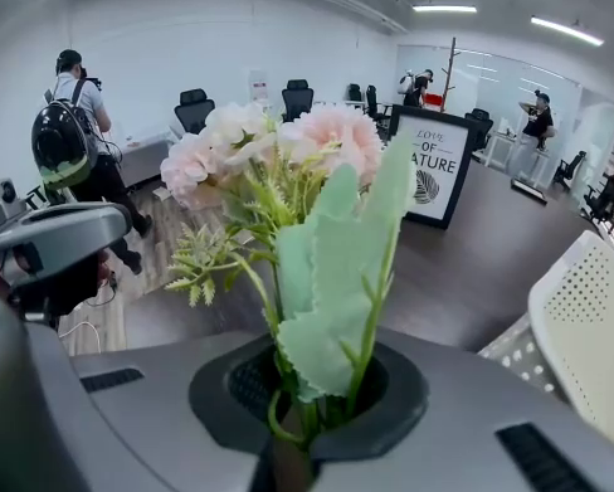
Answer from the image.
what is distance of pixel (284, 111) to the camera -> 291 cm
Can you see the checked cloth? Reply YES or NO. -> NO
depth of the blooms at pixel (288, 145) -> 9 cm
